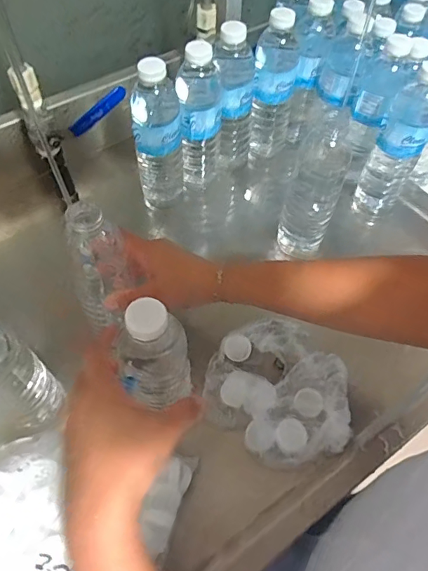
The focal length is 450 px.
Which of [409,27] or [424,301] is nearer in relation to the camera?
[424,301]

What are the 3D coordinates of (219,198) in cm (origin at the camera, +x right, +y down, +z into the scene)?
(0.9, -13.2, 67.9)

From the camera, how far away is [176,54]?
695 millimetres

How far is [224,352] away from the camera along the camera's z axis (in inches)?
20.74

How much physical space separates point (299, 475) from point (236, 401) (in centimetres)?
9.8

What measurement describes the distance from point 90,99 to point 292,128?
30.7 centimetres

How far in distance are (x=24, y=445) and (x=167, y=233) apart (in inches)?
13.96

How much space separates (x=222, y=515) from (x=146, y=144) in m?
0.434

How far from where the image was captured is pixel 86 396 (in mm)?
306

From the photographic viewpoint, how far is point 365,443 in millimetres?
477

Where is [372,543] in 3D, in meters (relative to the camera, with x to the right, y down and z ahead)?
(0.101, 0.164, 0.285)

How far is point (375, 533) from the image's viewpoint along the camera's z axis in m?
0.298

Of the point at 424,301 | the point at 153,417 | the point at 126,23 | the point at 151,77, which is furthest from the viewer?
the point at 126,23

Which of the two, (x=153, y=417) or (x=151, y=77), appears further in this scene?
(x=151, y=77)

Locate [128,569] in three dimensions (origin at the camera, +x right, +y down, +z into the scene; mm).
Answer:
(-48, 159, 250)

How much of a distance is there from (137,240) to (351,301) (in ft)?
0.686

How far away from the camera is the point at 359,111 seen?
1.934 feet

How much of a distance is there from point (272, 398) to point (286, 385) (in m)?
0.030

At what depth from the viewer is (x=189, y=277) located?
0.438 meters

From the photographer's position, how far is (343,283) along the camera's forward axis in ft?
1.305

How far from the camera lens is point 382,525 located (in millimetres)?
295

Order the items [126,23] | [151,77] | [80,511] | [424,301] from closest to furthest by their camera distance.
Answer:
[80,511], [424,301], [151,77], [126,23]

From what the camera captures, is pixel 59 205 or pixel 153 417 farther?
pixel 59 205
